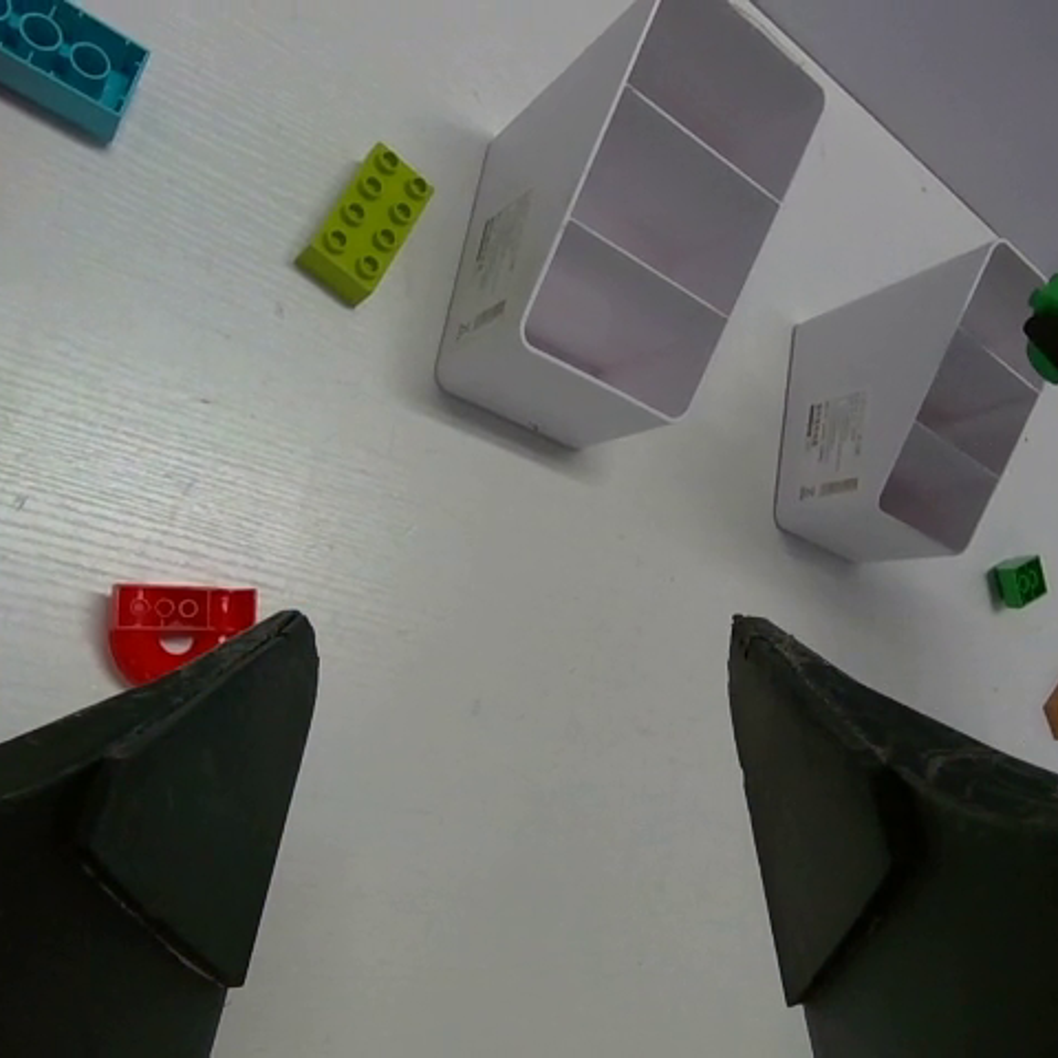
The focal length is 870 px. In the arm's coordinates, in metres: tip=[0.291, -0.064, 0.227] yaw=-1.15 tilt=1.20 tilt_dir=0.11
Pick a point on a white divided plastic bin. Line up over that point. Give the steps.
White divided plastic bin: at (633, 188)
Going straight down, the gripper lands at: (174, 679)
Error right in the image ≈ 0.152 m
Error up in the image ≈ 0.217 m
Image right, in the arm's axes = (cos(yaw), sin(yaw)) = (cos(-1.15), sin(-1.15)) = (0.408, -0.913)
Image up, in the arm's axes = (-sin(yaw), cos(yaw)) = (0.913, 0.408)
Move = error right · image right + error up · image up = 0.152 · (0.408, -0.913) + 0.217 · (0.913, 0.408) = (0.260, -0.050) m
Target = tip + move = (0.291, -0.064) + (0.260, -0.050) = (0.551, -0.114) m
Distance to move = √(0.260² + (-0.050)²) = 0.265 m
Already lined up (within 0.02 m)? 0.265 ≥ 0.02, so no
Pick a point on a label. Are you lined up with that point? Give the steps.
Label: at (834, 446)
Going straight down, the gripper lands at: (174, 679)
Error right in the image ≈ 0.338 m
Error up in the image ≈ 0.141 m
Image right, in the arm's axes = (cos(yaw), sin(yaw)) = (cos(-1.15), sin(-1.15)) = (0.408, -0.913)
Image up, in the arm's axes = (-sin(yaw), cos(yaw)) = (0.913, 0.408)
Move = error right · image right + error up · image up = 0.338 · (0.408, -0.913) + 0.141 · (0.913, 0.408) = (0.267, -0.251) m
Target = tip + move = (0.291, -0.064) + (0.267, -0.251) = (0.558, -0.315) m
Distance to move = √(0.267² + (-0.251)²) = 0.366 m
Lined up (within 0.02 m)? 0.366 ≥ 0.02, so no
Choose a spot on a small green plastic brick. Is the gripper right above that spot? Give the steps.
Small green plastic brick: at (386, 197)
Going straight down, the gripper lands at: (174, 679)
Error right in the image ≈ 0.061 m
Error up in the image ≈ 0.206 m
Image right, in the arm's axes = (cos(yaw), sin(yaw)) = (cos(-1.15), sin(-1.15)) = (0.408, -0.913)
Image up, in the arm's axes = (-sin(yaw), cos(yaw)) = (0.913, 0.408)
Move = error right · image right + error up · image up = 0.061 · (0.408, -0.913) + 0.206 · (0.913, 0.408) = (0.213, 0.028) m
Target = tip + move = (0.291, -0.064) + (0.213, 0.028) = (0.504, -0.036) m
Distance to move = √(0.213² + 0.028²) = 0.215 m
Lined up (within 0.02 m)? 0.215 ≥ 0.02, so no
